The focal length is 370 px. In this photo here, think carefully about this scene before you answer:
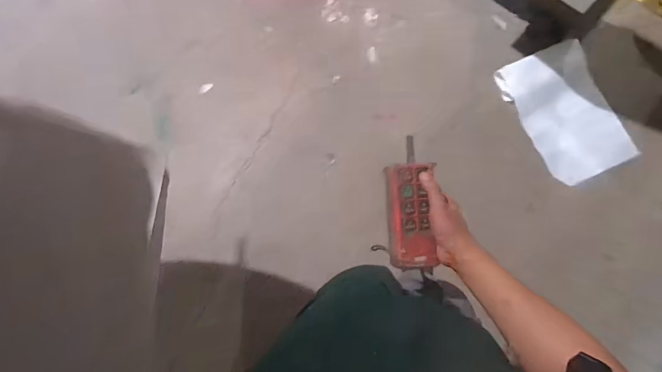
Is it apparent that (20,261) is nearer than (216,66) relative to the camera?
Yes

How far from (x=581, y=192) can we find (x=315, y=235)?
108.3 centimetres

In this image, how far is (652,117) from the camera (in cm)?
165.8

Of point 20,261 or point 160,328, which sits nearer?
point 20,261

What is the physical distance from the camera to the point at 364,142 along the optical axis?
5.647 ft

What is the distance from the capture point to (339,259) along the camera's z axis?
65.48 inches

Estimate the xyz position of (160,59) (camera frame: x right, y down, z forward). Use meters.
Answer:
(-0.753, -0.560, 1.655)

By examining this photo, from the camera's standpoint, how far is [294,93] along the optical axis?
1.720 meters

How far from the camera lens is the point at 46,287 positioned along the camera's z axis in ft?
1.848

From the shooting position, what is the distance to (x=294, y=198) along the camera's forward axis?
161.9cm

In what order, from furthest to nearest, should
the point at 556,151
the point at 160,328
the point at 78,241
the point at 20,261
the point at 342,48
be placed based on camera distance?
the point at 342,48 > the point at 556,151 > the point at 160,328 > the point at 78,241 > the point at 20,261

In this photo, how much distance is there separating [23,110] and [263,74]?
1306 mm

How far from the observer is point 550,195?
1537 mm

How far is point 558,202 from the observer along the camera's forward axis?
1.514 m

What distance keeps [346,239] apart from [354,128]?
50.8 cm

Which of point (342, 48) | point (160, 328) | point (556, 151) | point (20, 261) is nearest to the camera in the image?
point (20, 261)

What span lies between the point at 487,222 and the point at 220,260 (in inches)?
45.08

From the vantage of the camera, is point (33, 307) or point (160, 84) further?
point (160, 84)

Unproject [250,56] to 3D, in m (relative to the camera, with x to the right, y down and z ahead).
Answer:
(-0.373, -0.597, 1.727)

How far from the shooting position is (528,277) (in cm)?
149.7

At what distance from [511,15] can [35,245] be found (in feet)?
5.888

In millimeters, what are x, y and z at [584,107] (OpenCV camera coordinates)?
(1029, -317, 1519)

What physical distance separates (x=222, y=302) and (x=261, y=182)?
20.05 inches
